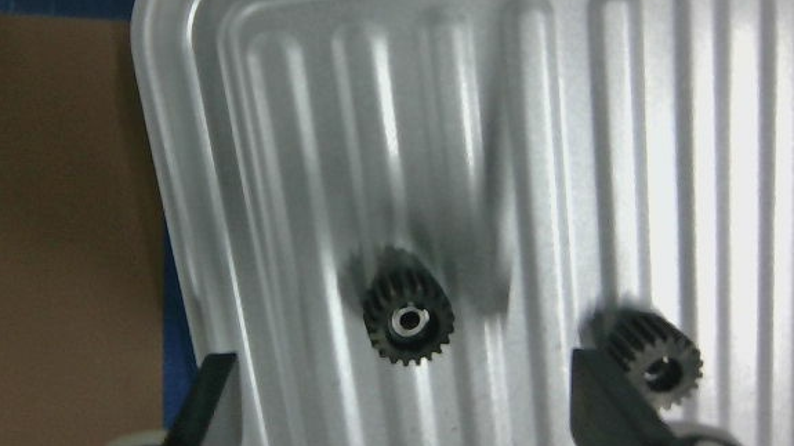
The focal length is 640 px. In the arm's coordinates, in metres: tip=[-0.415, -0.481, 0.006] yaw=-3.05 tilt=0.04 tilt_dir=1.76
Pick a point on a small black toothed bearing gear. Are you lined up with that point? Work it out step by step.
Small black toothed bearing gear: pixel (409, 314)
Where the gripper would land: (402, 373)
Gap right in the picture ≈ 0.002 m
Gap up in the picture ≈ 0.014 m
Picture right, in the arm's axes = (cos(yaw), sin(yaw)) = (cos(-3.05), sin(-3.05)) = (-0.996, -0.091)
Picture up, in the arm's axes = (-sin(yaw), cos(yaw)) = (0.091, -0.996)
Move = gap right × picture right + gap up × picture up = 0.002 × (-0.996, -0.091) + 0.014 × (0.091, -0.996) = (-0.001, -0.014) m
Goal = tip + move = (-0.415, -0.481) + (-0.001, -0.014) = (-0.416, -0.495) m
Length of the move = √((-0.001)² + (-0.014)²) = 0.014 m
Lined up (within 0.02 m)? 0.014 < 0.02, so yes
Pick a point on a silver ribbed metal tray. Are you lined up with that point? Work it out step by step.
Silver ribbed metal tray: pixel (515, 73)
Where the gripper would land: (402, 373)
Gap right in the picture ≈ 0.029 m
Gap up in the picture ≈ 0.074 m
Picture right, in the arm's axes = (cos(yaw), sin(yaw)) = (cos(-3.05), sin(-3.05)) = (-0.996, -0.091)
Picture up, in the arm's axes = (-sin(yaw), cos(yaw)) = (0.091, -0.996)
Move = gap right × picture right + gap up × picture up = 0.029 × (-0.996, -0.091) + 0.074 × (0.091, -0.996) = (-0.022, -0.076) m
Goal = tip + move = (-0.415, -0.481) + (-0.022, -0.076) = (-0.437, -0.557) m
Length of the move = √((-0.022)² + (-0.076)²) = 0.079 m
Lined up (within 0.02 m)? 0.079 ≥ 0.02, so no
